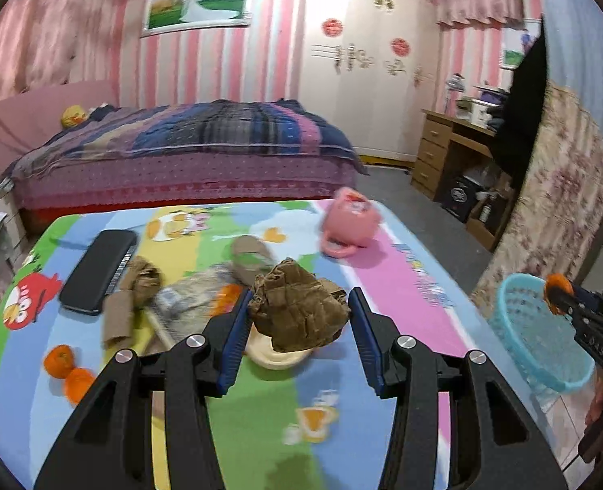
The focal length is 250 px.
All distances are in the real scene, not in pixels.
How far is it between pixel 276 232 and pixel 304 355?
21.1 cm

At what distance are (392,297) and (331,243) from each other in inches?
4.89

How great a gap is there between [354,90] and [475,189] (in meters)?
1.479

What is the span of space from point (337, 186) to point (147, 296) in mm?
986

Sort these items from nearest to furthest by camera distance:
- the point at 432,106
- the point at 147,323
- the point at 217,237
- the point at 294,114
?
the point at 147,323 < the point at 217,237 < the point at 294,114 < the point at 432,106

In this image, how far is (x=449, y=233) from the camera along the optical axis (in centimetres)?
146.7

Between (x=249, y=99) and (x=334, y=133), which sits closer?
(x=334, y=133)

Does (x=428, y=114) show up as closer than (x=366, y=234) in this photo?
No

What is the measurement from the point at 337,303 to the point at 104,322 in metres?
0.228

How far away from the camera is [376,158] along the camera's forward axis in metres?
2.538

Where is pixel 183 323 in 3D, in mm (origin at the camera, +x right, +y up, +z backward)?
(-109, -74, -207)

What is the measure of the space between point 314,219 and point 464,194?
1.734 m

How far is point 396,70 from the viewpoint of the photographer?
1.991 m

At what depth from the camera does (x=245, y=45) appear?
2094mm

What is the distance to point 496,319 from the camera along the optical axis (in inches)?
10.21

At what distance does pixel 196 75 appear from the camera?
2.181m

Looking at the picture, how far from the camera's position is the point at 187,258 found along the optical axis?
12.20 inches

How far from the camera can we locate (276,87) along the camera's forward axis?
8.085 feet

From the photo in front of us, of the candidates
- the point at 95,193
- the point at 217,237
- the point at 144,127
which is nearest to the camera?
the point at 217,237

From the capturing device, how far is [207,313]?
222mm

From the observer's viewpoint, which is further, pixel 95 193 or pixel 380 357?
pixel 95 193

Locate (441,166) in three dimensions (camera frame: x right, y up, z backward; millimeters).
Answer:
(1143, 626, -1732)

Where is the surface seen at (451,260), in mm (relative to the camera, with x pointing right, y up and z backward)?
(842, -98, -1221)
